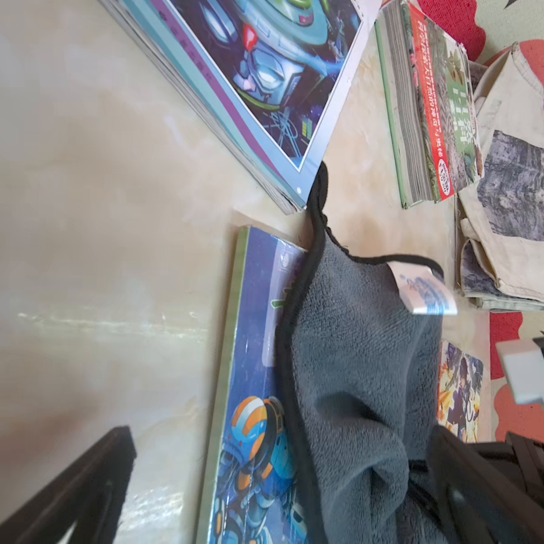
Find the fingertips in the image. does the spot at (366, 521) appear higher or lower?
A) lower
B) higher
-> A)
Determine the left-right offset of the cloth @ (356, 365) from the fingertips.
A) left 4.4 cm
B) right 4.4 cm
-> B)
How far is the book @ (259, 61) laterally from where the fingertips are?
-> Left 1.1 cm.
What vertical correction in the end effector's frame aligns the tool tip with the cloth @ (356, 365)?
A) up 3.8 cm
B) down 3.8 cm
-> B)
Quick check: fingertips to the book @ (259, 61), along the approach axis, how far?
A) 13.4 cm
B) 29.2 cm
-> A)
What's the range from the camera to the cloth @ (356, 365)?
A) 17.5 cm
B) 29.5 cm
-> A)
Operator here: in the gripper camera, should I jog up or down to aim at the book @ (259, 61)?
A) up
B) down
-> A)
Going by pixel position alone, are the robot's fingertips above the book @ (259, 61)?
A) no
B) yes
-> A)
